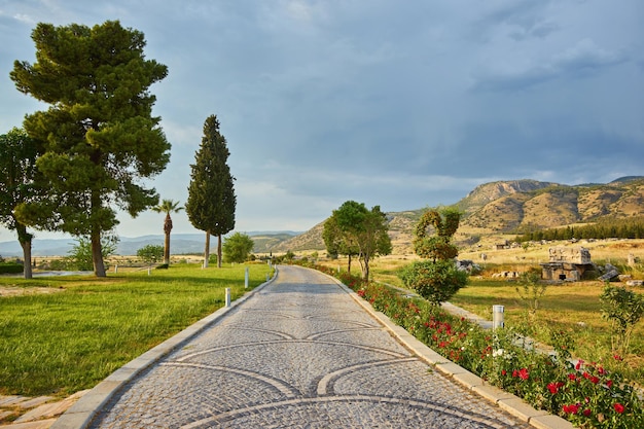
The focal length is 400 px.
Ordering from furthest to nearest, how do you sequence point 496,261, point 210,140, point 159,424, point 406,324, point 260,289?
point 210,140, point 496,261, point 260,289, point 406,324, point 159,424

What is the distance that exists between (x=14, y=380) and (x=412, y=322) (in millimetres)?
7876

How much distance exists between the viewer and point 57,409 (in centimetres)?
459

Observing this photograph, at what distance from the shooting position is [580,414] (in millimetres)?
4062

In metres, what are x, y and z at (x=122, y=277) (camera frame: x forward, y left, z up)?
(25.91, 12.88, -4.06)

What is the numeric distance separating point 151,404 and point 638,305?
801cm

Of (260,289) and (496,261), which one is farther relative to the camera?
(496,261)

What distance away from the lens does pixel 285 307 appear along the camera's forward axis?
1441 centimetres

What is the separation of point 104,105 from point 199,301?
1527 centimetres

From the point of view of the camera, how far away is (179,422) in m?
4.19

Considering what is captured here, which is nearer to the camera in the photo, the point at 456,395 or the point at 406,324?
the point at 456,395

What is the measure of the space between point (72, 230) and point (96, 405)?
67.8ft

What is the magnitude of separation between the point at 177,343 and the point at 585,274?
1136 inches

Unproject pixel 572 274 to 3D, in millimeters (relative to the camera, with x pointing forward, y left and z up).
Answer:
(27031, -16908, -4027)

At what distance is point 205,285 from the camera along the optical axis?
21.6 m

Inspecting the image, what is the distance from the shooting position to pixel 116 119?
23.2 m

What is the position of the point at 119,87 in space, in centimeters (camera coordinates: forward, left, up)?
(2344, 1183, 741)

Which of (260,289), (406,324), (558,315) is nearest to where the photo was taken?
(406,324)

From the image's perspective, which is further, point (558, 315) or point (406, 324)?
point (558, 315)

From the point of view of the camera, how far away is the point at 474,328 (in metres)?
8.03

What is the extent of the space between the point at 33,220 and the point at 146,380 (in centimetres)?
2111

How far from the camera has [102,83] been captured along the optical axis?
23.6 meters

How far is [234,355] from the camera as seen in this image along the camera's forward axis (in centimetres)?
721
